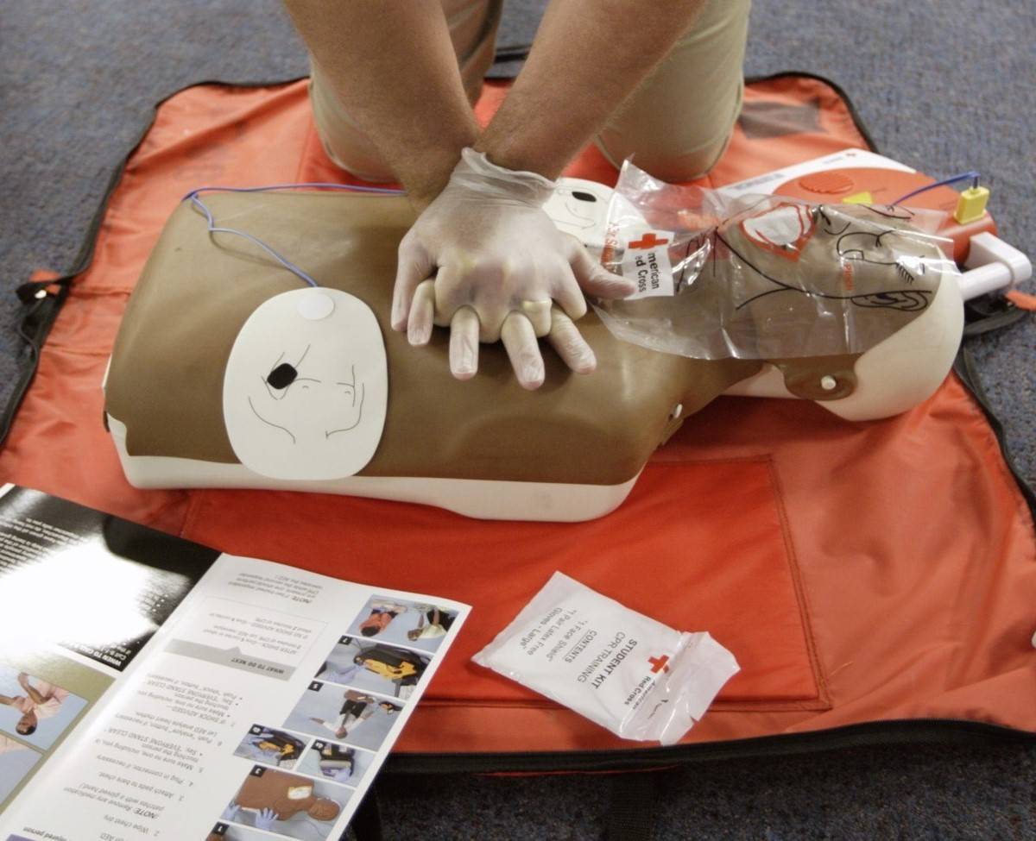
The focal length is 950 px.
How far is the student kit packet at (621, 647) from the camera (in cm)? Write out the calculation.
Endpoints: (520, 610), (709, 708)
Real span ≈ 17.3 cm
Apparent span = √((709 − 520)² + (708 − 610)²) = 213 px
Depth = focal length × real span / apparent span = 950 × 17.3 / 213 = 77.2 cm
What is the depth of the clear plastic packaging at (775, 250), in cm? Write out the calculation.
Endpoints: (603, 245), (935, 298)
Real span ≈ 30.3 cm
Apparent span = √((935 − 603)² + (298 − 245)²) = 336 px
Depth = focal length × real span / apparent span = 950 × 30.3 / 336 = 85.7 cm
